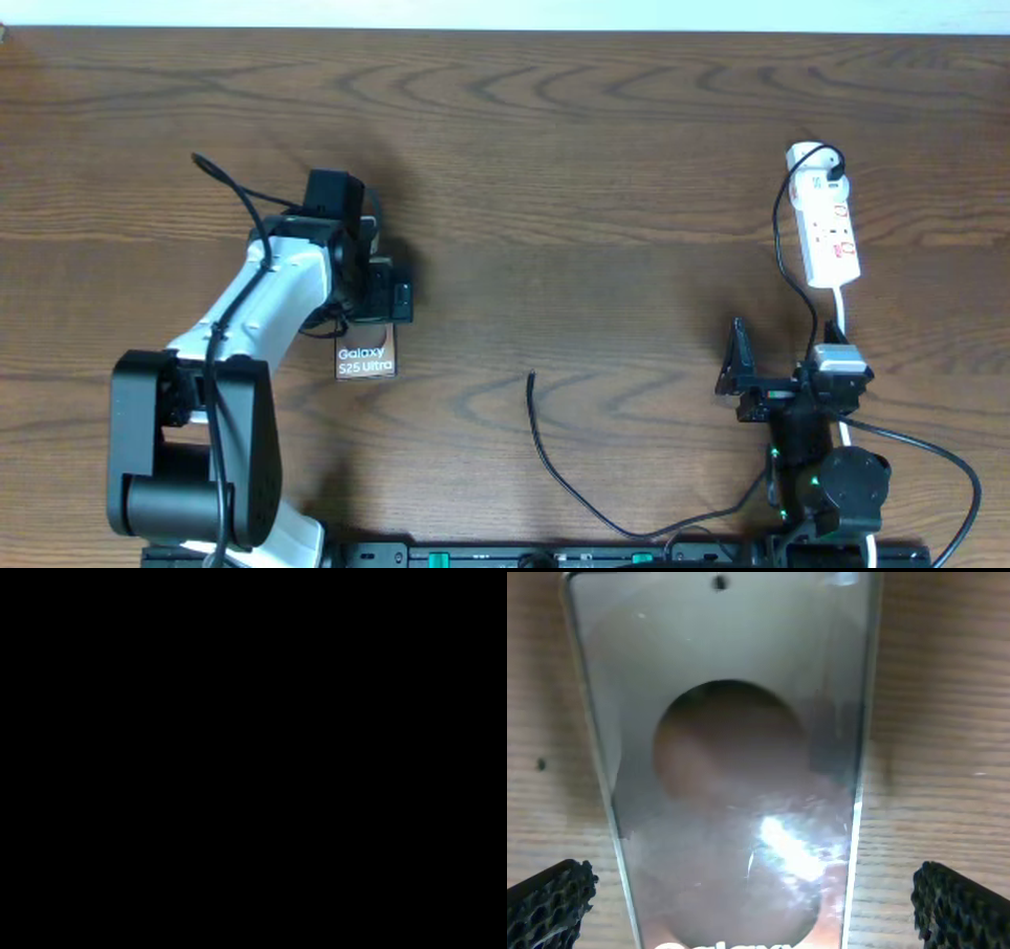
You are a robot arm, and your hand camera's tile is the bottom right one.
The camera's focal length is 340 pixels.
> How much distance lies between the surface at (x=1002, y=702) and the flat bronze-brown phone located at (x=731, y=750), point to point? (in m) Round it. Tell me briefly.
Looks like 0.08 metres.
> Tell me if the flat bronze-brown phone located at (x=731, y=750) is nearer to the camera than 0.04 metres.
No.
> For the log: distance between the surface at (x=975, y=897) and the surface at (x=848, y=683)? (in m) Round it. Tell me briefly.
0.06 metres
